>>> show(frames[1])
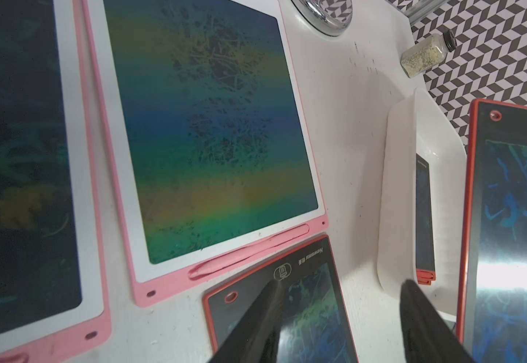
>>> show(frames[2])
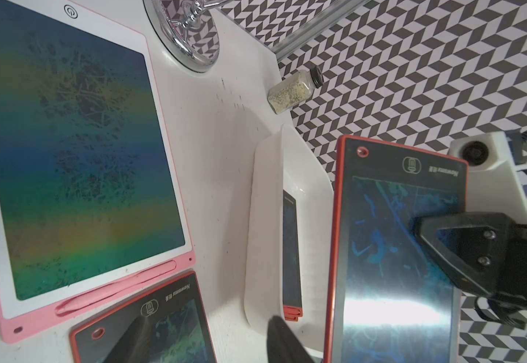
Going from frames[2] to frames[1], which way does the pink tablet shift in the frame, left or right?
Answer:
right
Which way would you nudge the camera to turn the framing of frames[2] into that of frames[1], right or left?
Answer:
left
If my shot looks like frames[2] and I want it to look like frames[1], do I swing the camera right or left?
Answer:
left
